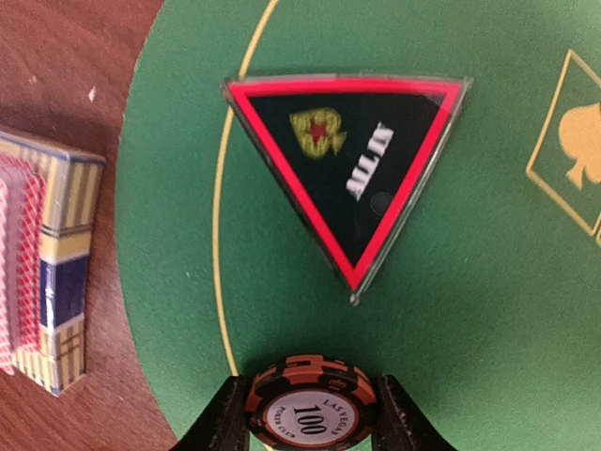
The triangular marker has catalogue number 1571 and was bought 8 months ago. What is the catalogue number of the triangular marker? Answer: The triangular marker's catalogue number is 1571.
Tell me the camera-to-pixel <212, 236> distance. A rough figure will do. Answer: Close to 4 inches.
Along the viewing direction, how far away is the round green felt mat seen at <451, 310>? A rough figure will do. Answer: Somewhere near 4 inches.
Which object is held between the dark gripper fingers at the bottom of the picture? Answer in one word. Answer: Chip
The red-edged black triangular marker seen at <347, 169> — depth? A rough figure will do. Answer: That's 3 inches.
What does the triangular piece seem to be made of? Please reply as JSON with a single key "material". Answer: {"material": "clear plastic"}
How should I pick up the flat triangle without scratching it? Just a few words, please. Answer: Lift it gently by its edges
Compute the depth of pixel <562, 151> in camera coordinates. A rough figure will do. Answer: Roughly 3 inches from the viewpoint.
